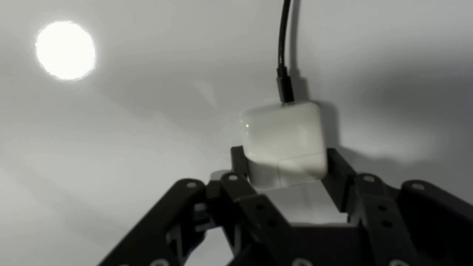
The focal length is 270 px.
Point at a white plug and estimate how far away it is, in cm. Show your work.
Pixel: (281, 131)
Edges: (277, 105), (290, 186)
Size in pixels = sqrt((290 - 277)^2 + (186 - 105)^2) = 82 px
Actual size ≈ 4.6 cm
Distance from the camera = focal length * actual size / size in pixels = 270 * 4.6 / 82 = 15.1 cm
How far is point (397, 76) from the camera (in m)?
0.166
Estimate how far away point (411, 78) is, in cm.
16.6
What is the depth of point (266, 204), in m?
0.098
